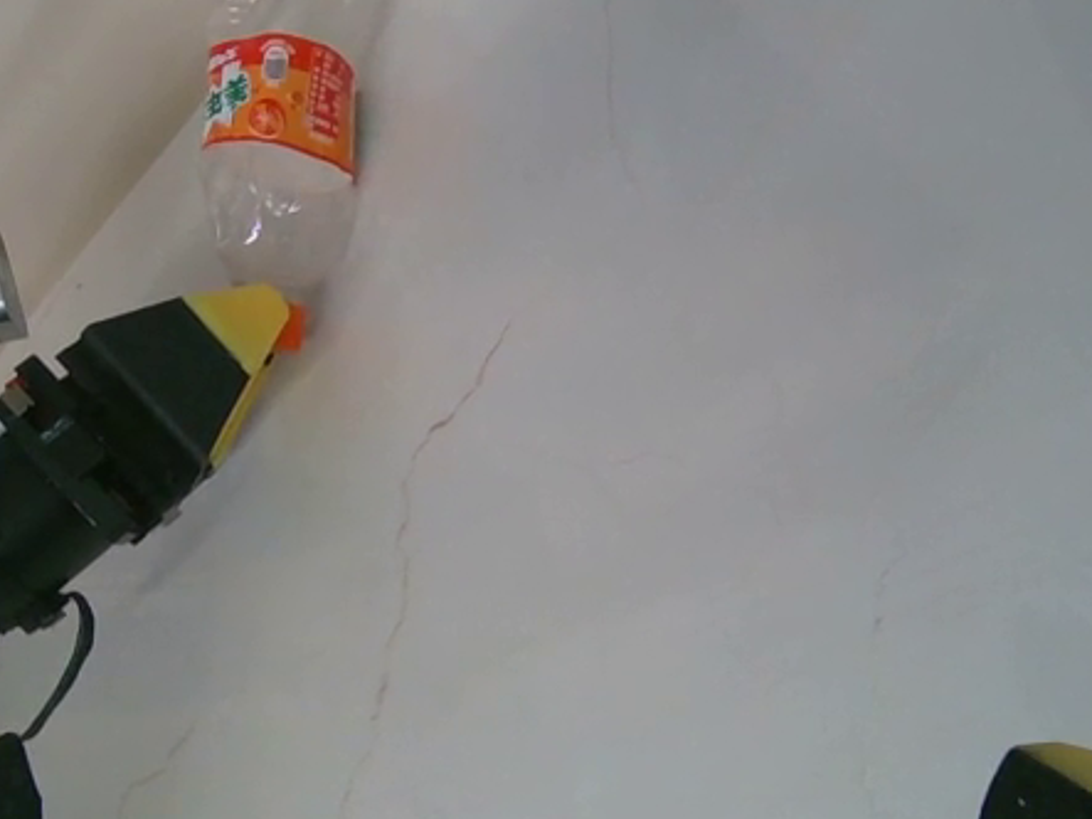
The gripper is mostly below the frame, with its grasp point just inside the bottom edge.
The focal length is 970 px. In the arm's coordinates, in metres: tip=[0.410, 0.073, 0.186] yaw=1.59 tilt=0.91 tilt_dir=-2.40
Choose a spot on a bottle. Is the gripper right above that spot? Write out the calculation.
Bottle: pixel (292, 30)
Going straight down, the gripper lands at: (984, 683)
Offset right in the picture ≈ -0.234 m
Offset up in the picture ≈ 0.246 m
Picture right, in the arm's axes = (cos(yaw), sin(yaw)) = (cos(1.59), sin(1.59)) = (-0.019, 1.000)
Picture up, in the arm's axes = (-sin(yaw), cos(yaw)) = (-1.000, -0.019)
Move = offset right × picture right + offset up × picture up = -0.234 × (-0.019, 1.000) + 0.246 × (-1.000, -0.019) = (-0.242, -0.239) m
Goal = tip + move = (0.410, 0.073) + (-0.242, -0.239) = (0.168, -0.166) m
Distance to move = √((-0.242)² + (-0.239)²) = 0.340 m
Lined up (within 0.02 m)? 0.340 ≥ 0.02, so no
